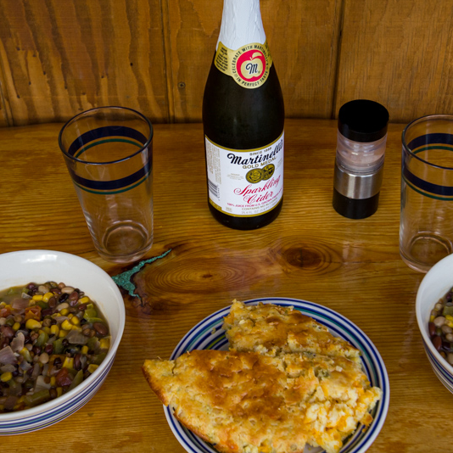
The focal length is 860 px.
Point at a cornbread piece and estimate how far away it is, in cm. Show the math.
Position in the image: (264, 399)
Opposite edges: (152, 388), (371, 408)
Apparent span = sqrt((371 - 152)**2 + (408 - 388)**2) = 220 px
Real span ~ 16.8 cm
Depth = focal length * real span / apparent span = 860 * 16.8 / 220 = 65.7 cm
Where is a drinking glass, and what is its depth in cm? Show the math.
Position in the image: (112, 179)
Opposite edges: (100, 108), (127, 260)
Apparent span = sqrt((127 - 100)**2 + (260 - 108)**2) = 154 px
Real span ~ 14.8 cm
Depth = focal length * real span / apparent span = 860 * 14.8 / 154 = 82.6 cm
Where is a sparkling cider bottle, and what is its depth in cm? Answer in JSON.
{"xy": [243, 103], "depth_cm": 83.6}
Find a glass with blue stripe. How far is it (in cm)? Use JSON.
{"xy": [440, 185], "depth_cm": 77.4}
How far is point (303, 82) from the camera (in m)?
1.01
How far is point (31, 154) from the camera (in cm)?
97.4
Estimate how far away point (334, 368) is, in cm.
67.3
